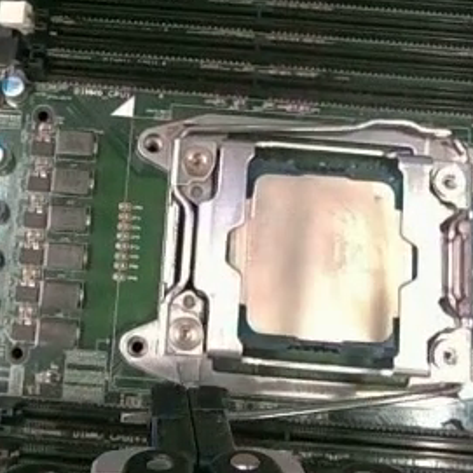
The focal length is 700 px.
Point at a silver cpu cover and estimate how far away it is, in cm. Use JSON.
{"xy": [203, 246], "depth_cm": 18.6}
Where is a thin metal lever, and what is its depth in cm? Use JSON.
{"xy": [356, 402], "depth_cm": 18.2}
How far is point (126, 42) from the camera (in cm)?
20.0
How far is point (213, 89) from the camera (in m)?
0.198
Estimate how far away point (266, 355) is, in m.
0.183
